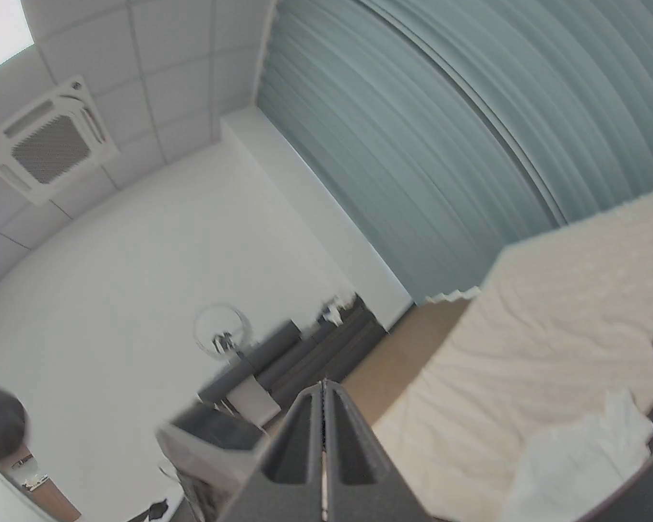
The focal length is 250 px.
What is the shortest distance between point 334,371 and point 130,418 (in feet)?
6.631

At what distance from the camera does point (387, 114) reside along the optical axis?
5.081ft

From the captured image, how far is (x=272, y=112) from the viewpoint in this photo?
2415 mm

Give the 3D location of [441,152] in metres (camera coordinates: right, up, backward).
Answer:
(0.742, 0.693, -1.440)

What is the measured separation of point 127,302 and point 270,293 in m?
1.426

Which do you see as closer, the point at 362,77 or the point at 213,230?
the point at 362,77

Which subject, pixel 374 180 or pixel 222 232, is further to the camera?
pixel 222 232

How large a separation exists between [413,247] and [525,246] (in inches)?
42.82

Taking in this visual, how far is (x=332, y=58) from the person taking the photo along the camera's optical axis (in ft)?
5.024

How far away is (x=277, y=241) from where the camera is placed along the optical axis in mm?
2589

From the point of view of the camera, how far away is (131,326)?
6.285 feet

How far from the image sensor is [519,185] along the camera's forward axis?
1.177 m

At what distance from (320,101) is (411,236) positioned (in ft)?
4.571

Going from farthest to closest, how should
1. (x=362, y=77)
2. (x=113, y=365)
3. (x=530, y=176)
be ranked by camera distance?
(x=113, y=365) > (x=362, y=77) > (x=530, y=176)

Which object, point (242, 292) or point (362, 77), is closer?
point (362, 77)

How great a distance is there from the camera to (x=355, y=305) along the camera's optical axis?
2.306 metres

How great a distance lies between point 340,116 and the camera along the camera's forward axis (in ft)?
6.077

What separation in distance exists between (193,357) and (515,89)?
118.54 inches

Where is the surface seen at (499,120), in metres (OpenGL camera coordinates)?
(0.924, 0.738, -1.054)

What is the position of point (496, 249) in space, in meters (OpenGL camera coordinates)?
(1.179, 0.076, -1.535)

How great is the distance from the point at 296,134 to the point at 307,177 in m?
0.467

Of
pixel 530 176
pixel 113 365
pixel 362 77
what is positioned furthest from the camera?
pixel 113 365

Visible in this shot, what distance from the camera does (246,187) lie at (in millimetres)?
2628
